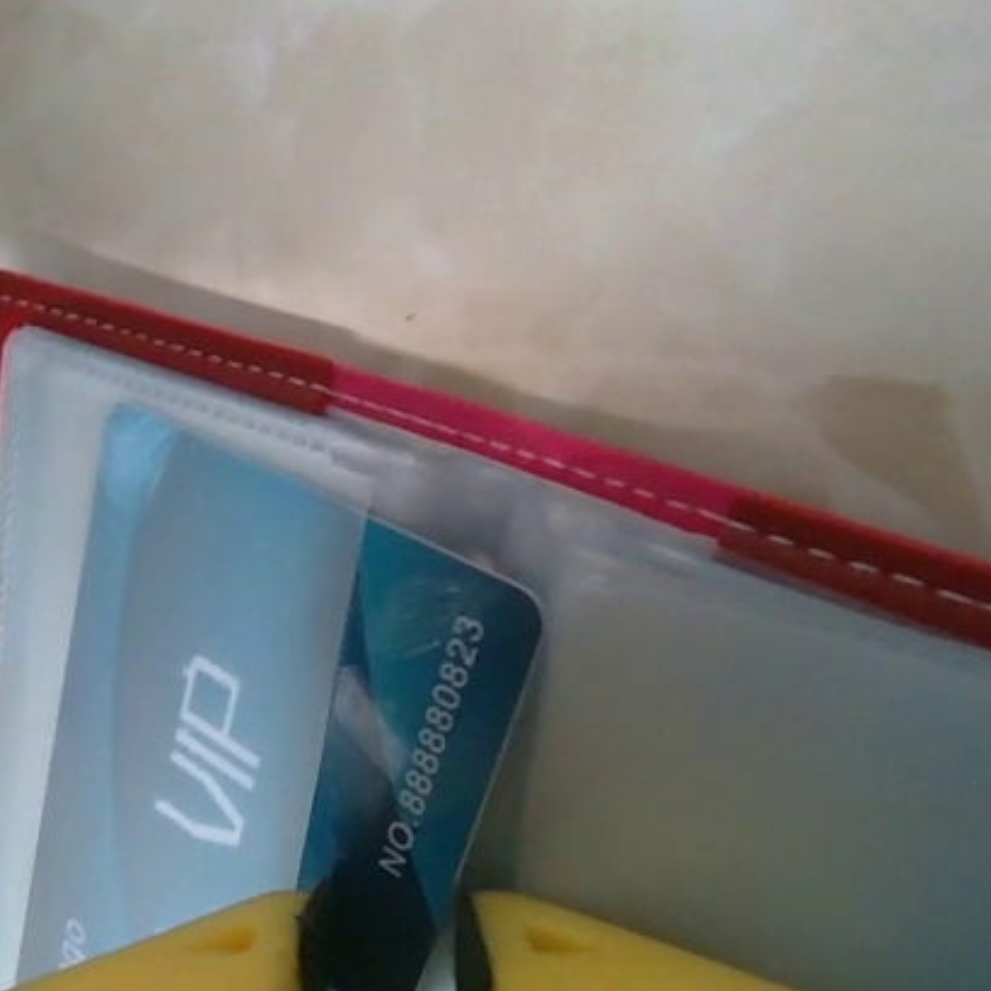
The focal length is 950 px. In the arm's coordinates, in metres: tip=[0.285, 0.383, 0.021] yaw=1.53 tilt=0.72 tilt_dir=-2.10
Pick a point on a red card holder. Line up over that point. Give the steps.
Red card holder: pixel (968, 593)
Going straight down, the gripper lands at: (393, 937)
Gap right in the image ≈ 0.046 m
Gap up in the image ≈ 0.037 m
Image right, in the arm's axes = (cos(yaw), sin(yaw)) = (cos(1.53), sin(1.53)) = (0.041, 0.999)
Image up, in the arm's axes = (-sin(yaw), cos(yaw)) = (-0.999, 0.041)
Move = gap right × image right + gap up × image up = 0.046 × (0.041, 0.999) + 0.037 × (-0.999, 0.041) = (-0.035, 0.047) m
Target = tip + move = (0.285, 0.383) + (-0.035, 0.047) = (0.250, 0.430) m
Length of the move = √((-0.035)² + 0.047²) = 0.059 m
Lined up before the move (within 0.02 m)? 0.059 ≥ 0.02, so no
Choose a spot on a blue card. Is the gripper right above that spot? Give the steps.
Blue card: pixel (216, 714)
Going straight down, the gripper lands at: (393, 937)
Gap right in the image ≈ -0.023 m
Gap up in the image ≈ 0.019 m
Image right, in the arm's axes = (cos(yaw), sin(yaw)) = (cos(1.53), sin(1.53)) = (0.041, 0.999)
Image up, in the arm's axes = (-sin(yaw), cos(yaw)) = (-0.999, 0.041)
Move = gap right × image right + gap up × image up = -0.023 × (0.041, 0.999) + 0.019 × (-0.999, 0.041) = (-0.020, -0.022) m
Target = tip + move = (0.285, 0.383) + (-0.020, -0.022) = (0.265, 0.361) m
Length of the move = √((-0.020)² + (-0.022)²) = 0.030 m
Lined up (within 0.02 m)? 0.030 ≥ 0.02, so no
